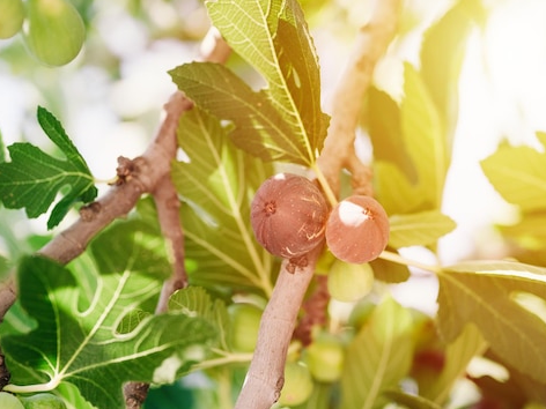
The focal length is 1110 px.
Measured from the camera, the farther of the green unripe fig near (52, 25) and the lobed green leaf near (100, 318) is the green unripe fig.
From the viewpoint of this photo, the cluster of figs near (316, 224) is fifty-seven centimetres away.
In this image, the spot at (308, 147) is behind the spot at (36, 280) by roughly eight centimetres.
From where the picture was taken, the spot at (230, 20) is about fifty-five centimetres away.
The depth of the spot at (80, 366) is fifty-four centimetres.
